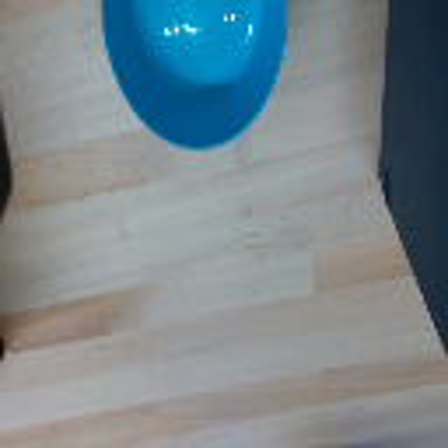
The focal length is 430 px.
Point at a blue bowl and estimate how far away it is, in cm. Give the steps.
Location: (194, 61)
Edge pixels: (117, 75), (274, 75)
Size in the image = 274 - 117 = 157 px
Physical size ≈ 11.3 cm
Distance from the camera = focal length · physical size / size in the image = 430 · 11.3 / 157 = 30.9 cm
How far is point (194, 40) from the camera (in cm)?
33.1
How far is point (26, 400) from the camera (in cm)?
44.2
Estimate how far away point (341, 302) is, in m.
0.405
